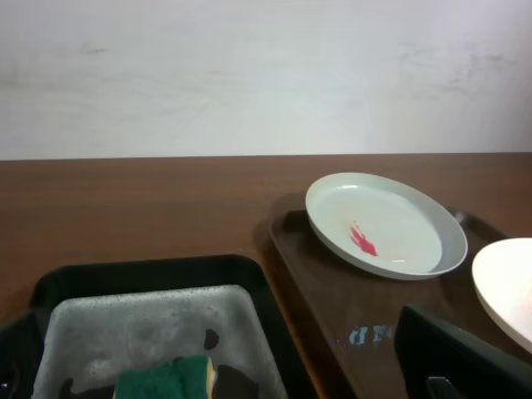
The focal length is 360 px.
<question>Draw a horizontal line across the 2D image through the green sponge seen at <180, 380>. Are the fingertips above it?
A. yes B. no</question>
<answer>A</answer>
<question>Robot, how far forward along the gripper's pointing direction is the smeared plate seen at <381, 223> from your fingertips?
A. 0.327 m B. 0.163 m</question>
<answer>A</answer>
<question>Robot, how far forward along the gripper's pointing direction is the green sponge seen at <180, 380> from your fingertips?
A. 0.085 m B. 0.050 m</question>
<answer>A</answer>
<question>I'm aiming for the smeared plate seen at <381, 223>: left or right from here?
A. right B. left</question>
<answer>A</answer>
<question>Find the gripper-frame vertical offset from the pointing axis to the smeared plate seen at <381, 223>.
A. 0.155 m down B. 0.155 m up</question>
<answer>A</answer>
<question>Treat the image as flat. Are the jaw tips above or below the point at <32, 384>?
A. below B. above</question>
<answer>B</answer>
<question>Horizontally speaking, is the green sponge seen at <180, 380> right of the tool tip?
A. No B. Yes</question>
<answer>A</answer>
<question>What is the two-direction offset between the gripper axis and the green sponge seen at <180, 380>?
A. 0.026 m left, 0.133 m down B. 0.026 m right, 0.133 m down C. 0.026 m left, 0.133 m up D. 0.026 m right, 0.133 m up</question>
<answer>A</answer>
